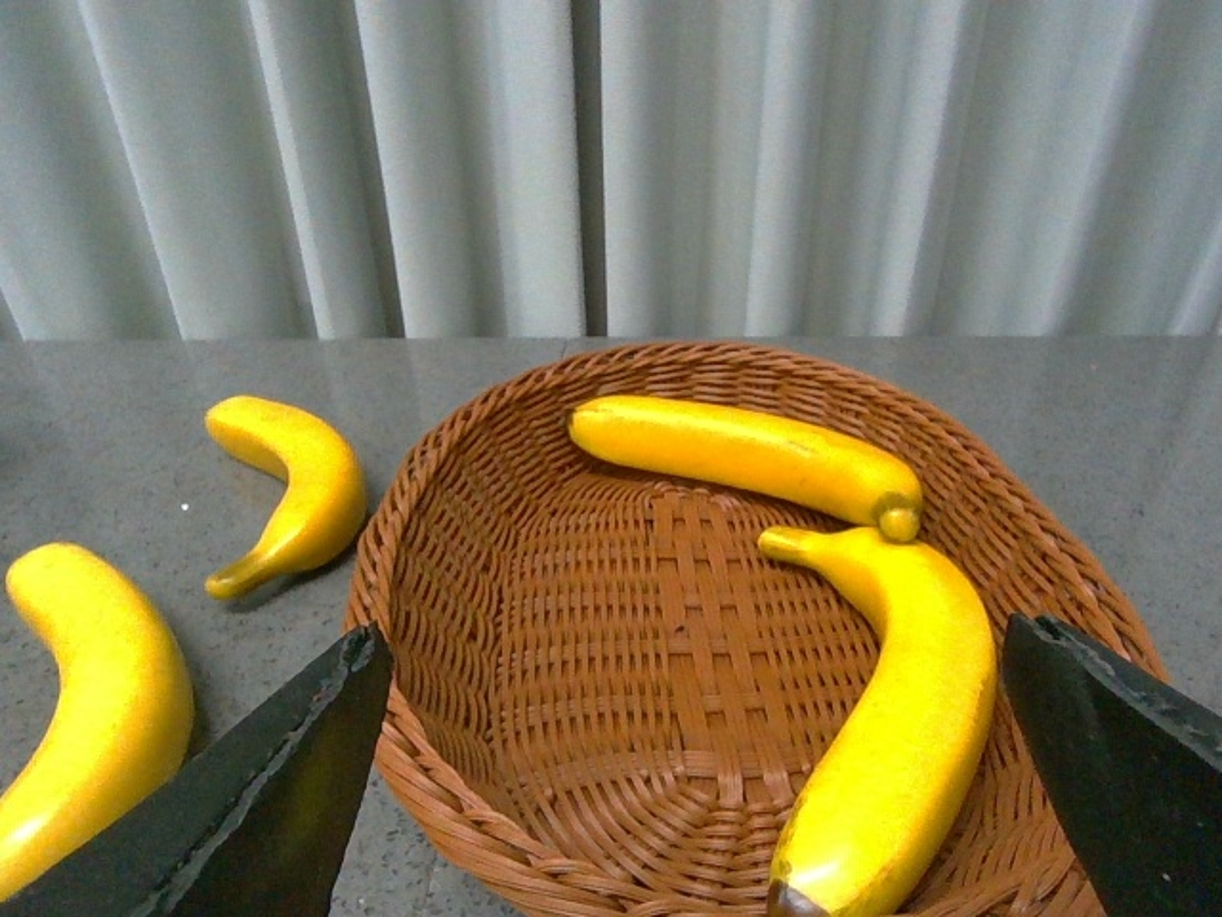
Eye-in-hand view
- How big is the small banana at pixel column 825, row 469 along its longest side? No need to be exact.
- Somewhere around 17 cm.
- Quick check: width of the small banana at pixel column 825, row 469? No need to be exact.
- Maybe 4 cm.
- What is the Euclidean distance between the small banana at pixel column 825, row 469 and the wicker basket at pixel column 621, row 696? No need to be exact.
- About 14 cm.
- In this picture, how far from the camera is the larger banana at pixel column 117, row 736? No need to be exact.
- Estimated at 23 cm.
